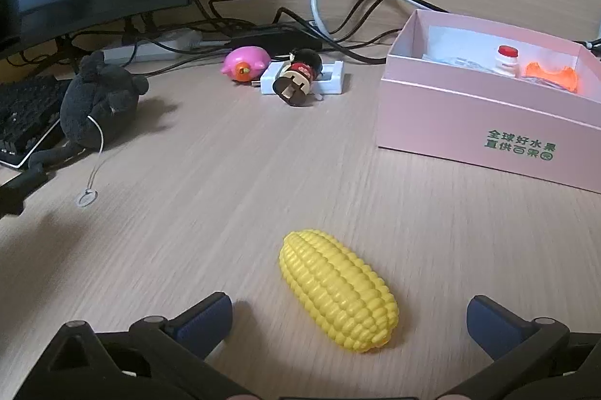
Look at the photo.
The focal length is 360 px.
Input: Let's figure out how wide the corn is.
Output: 0.031 m
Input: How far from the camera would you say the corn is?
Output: 0.132 m
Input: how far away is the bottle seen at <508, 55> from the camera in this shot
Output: 0.322 m
